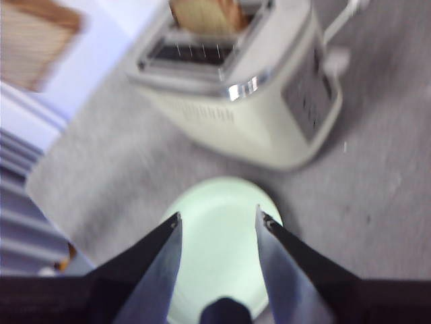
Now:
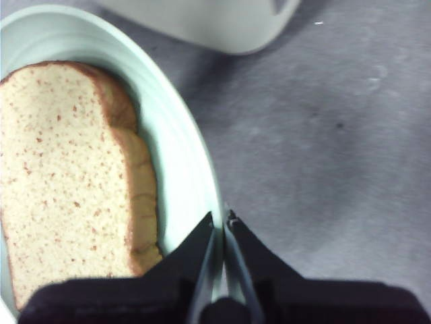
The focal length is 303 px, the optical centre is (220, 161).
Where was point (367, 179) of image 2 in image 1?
[395, 263]
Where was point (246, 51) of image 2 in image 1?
[291, 167]
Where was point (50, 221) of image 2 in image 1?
hidden
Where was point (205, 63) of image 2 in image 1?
[263, 176]
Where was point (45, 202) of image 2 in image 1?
hidden
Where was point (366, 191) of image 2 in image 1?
[396, 272]
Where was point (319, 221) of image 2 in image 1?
hidden
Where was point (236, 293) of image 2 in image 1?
on the gripper
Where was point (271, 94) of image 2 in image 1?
[312, 196]
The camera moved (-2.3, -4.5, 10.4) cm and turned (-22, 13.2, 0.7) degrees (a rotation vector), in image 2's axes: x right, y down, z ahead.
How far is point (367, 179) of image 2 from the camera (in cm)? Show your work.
Same point in image 1: (395, 263)
Lens distortion: small
Without the rotation = (395, 263) rotated by (22, -13.2, -0.7) degrees = (306, 137)
Disparity in x = 306 - 367 = -61 px
Pixels from centre = 306 - 220 = 86 px
Depth = (focal length * move right - pixels from centre * move ahead) / disparity = (303 * (-2.3) - 86 * 10.4) / (-61) = (-696.9 - 894.4) / (-61) = -1591.3 / (-61) = 26.1 cm
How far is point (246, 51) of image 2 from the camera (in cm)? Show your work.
Same point in image 1: (291, 167)
Lens distortion: small
Without the rotation = (291, 167) rotated by (22, -13.2, -0.7) degrees = (221, 46)
Disparity in x = 221 - 246 = -25 px
Pixels from centre = 221 - 220 = 1 px
Depth = (focal length * move right - pixels from centre * move ahead) / disparity = (303 * (-2.3) - 1 * 10.4) / (-25) = (-696.9 - 10.4) / (-25) = -707.3 / (-25) = 28.3 cm
